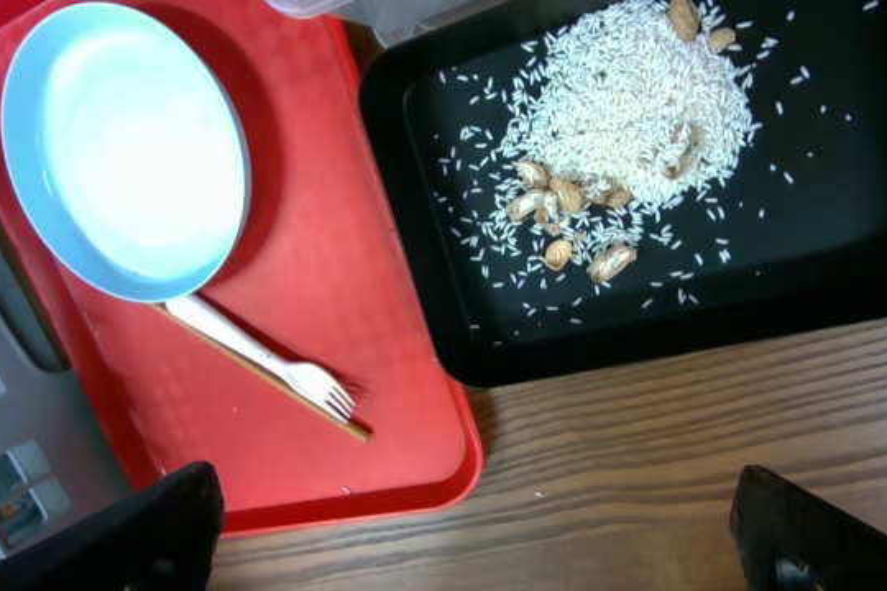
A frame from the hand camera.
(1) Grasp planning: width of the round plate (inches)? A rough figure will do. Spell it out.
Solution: seven inches
